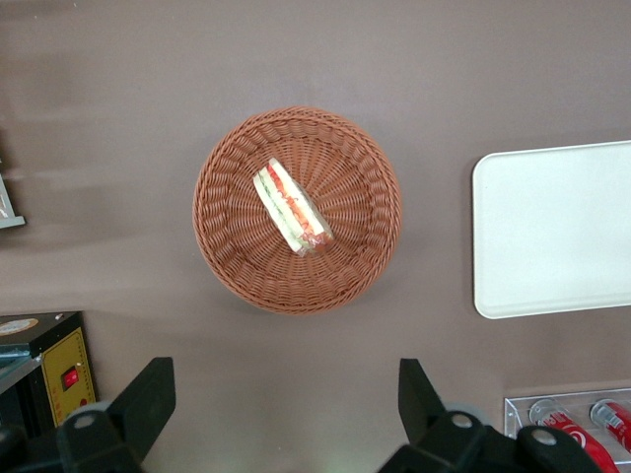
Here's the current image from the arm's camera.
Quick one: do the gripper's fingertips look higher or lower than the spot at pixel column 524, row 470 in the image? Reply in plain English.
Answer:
In the image, the gripper's fingertips appear higher than the spot at pixel column 524, row 470.
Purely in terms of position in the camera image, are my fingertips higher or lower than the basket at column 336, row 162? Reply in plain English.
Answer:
The fingertips are lower in the camera image.
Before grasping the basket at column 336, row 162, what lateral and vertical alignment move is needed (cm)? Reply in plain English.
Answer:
Approximately 4.2 centimeters to the right and 10.1 centimeters up.
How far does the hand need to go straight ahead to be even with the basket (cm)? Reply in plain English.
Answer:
About 42.1 centimeters along the axis.
